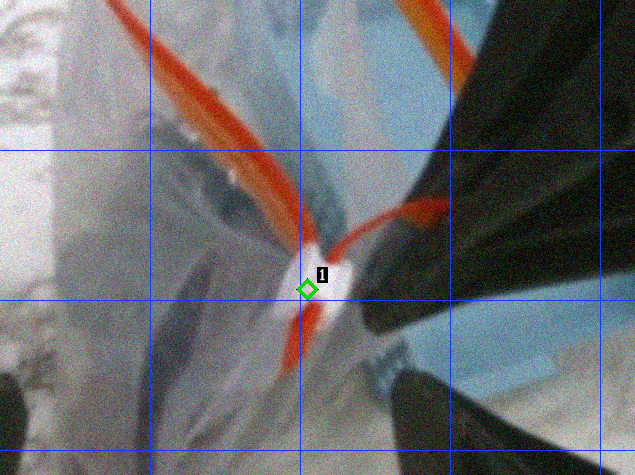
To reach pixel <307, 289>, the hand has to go right.
